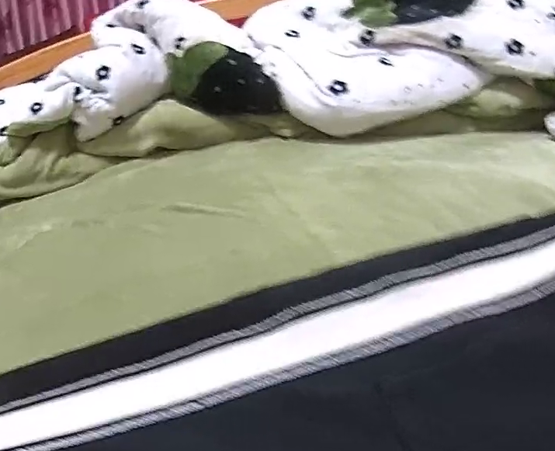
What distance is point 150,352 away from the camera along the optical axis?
27.0 centimetres

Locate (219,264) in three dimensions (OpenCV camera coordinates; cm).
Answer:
(-4.7, 3.0, 38.5)

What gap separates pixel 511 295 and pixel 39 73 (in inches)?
42.57

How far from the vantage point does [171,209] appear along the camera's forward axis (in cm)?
51.6

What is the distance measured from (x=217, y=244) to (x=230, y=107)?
0.36 m

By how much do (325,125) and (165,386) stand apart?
49.1 centimetres

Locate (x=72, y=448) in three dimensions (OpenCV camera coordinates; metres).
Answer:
(-0.111, 0.106, 0.213)

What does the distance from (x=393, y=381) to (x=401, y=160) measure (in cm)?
38.3

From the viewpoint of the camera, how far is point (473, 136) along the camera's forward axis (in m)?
0.64

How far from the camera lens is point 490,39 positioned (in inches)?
24.08

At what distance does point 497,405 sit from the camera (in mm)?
187

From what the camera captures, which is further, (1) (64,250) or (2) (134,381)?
(1) (64,250)

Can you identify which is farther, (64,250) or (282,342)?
(64,250)

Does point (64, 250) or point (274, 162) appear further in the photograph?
point (274, 162)

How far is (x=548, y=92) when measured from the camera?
611mm

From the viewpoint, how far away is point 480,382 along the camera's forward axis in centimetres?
20.1

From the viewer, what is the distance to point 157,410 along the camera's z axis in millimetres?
228

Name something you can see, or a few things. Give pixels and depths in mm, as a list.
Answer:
- green bedspread (217,210): 488 mm
- black pants (357,412): 204 mm
